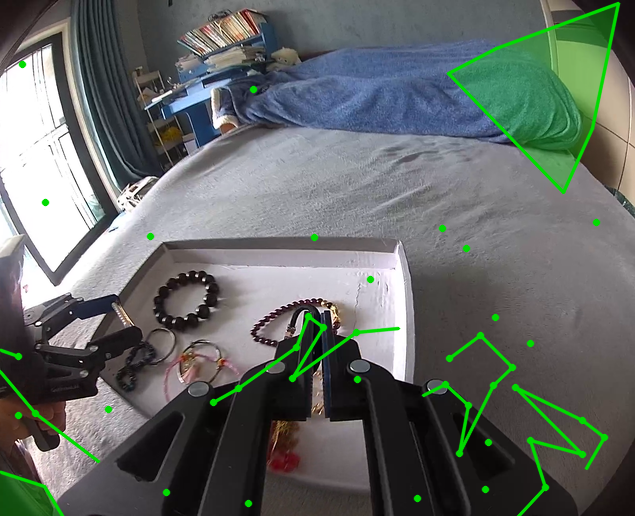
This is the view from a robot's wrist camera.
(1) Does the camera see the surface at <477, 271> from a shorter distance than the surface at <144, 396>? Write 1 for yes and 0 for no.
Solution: 0
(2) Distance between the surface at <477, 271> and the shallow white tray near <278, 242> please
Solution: My estimate is 21 cm.
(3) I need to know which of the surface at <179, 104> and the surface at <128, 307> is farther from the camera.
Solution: The surface at <179, 104>, by depth.
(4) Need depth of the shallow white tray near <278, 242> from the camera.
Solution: I'd estimate 24 cm.
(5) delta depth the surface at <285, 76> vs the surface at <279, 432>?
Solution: The surface at <285, 76> is farther by 76 cm.
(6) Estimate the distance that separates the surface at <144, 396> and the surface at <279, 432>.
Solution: roughly 14 cm
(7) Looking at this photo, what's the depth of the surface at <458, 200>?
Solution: 31 cm.
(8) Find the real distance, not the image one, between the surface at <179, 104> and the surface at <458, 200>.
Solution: My estimate is 167 cm.
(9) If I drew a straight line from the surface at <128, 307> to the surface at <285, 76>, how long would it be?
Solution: About 112 cm, straight-line.
